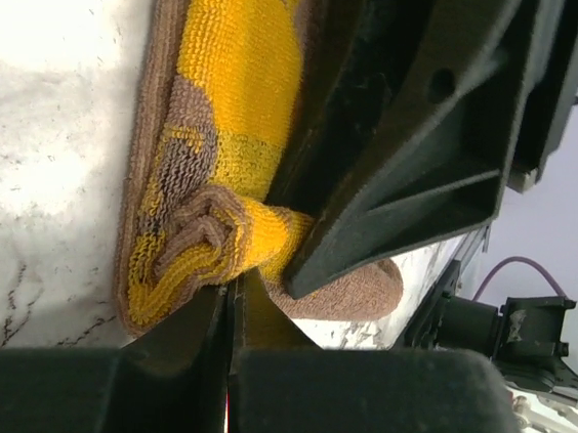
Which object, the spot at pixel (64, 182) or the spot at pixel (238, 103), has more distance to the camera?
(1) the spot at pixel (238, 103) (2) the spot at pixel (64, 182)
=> (1)
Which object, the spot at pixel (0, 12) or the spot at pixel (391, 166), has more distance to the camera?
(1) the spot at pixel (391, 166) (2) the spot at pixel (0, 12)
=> (1)
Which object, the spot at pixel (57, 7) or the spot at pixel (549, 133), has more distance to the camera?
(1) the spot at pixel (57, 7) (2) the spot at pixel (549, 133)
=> (2)
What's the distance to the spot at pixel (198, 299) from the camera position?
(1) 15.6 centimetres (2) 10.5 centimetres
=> (2)
